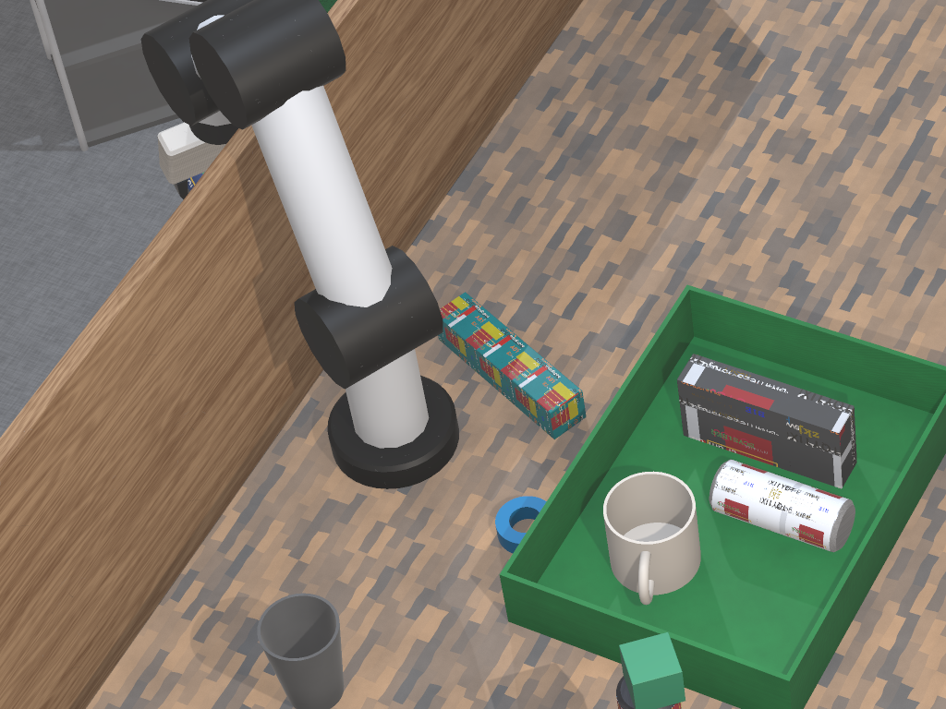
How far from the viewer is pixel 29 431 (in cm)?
275.2

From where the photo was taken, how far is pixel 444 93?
3.324m

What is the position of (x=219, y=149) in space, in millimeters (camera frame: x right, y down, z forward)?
(-257, -208, 3097)

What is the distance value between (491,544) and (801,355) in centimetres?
37.1

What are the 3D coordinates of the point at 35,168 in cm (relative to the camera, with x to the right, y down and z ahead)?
(-68.4, -29.1, 478.4)

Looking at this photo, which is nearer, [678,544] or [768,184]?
[678,544]

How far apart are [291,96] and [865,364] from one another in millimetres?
652

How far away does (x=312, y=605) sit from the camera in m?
2.867

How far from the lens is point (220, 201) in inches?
115.96

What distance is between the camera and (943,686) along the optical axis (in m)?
2.830

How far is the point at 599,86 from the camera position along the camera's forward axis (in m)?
3.412

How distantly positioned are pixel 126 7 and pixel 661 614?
2.114 metres

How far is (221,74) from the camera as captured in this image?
109.46 inches

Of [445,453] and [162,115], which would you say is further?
[162,115]

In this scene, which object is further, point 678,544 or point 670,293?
point 670,293

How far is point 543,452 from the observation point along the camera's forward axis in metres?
3.072

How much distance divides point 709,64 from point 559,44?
175 mm
